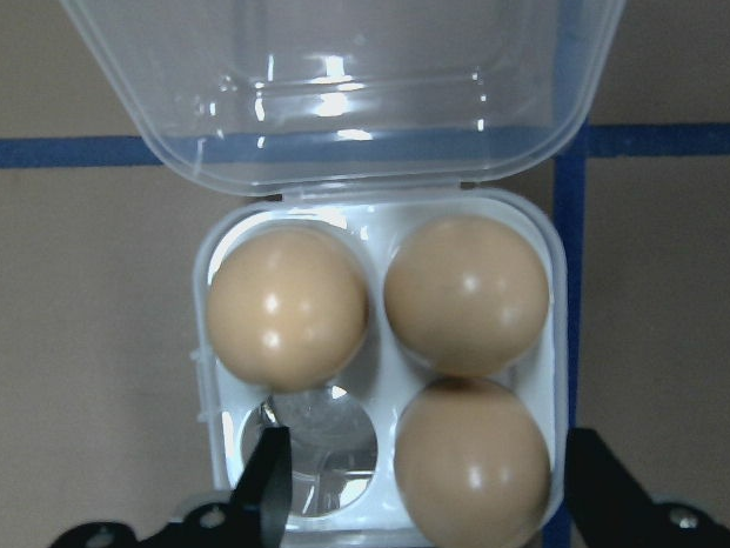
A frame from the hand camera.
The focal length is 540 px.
Query: In the actual world, the point at (292,527) is how far from the small white four-hole egg tray @ (216,449)?
Result: 3.9 cm
Query: Depth reading at the small white four-hole egg tray @ (216,449)?
Result: 18.5 cm
Query: Guess how far the point at (292,527) is from the lens.
Result: 16.3 cm
